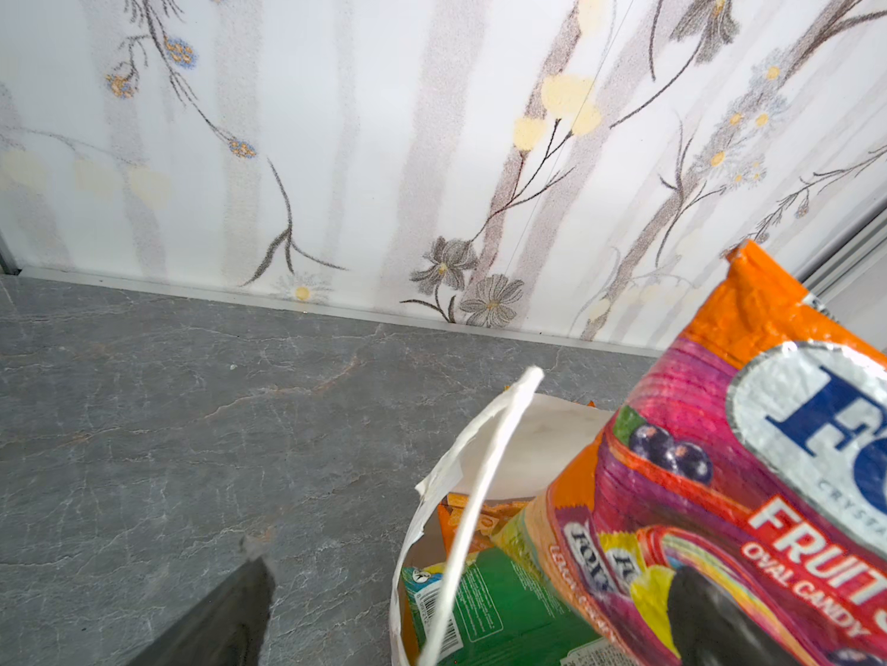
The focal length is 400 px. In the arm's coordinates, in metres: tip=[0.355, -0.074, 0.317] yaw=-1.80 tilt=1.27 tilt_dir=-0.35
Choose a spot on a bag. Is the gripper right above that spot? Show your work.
Bag: at (779, 529)
Spot straight below the gripper: below the picture
Error right in the picture ≈ 0.085 m
Error up in the picture ≈ 0.015 m
Picture right, in the arm's axes = (cos(yaw), sin(yaw)) = (cos(-1.80), sin(-1.80)) = (-0.227, -0.974)
Picture up, in the arm's axes = (-sin(yaw), cos(yaw)) = (0.974, -0.227)
Move = error right * picture right + error up * picture up = 0.085 * (-0.227, -0.974) + 0.015 * (0.974, -0.227) = (-0.005, -0.086) m
Goal = tip + move = (0.355, -0.074) + (-0.005, -0.086) = (0.350, -0.160) m
Distance to move = sqrt((-0.005)^2 + (-0.086)^2) = 0.086 m
Lined up (within 0.02 m)? 0.086 >= 0.02, so no
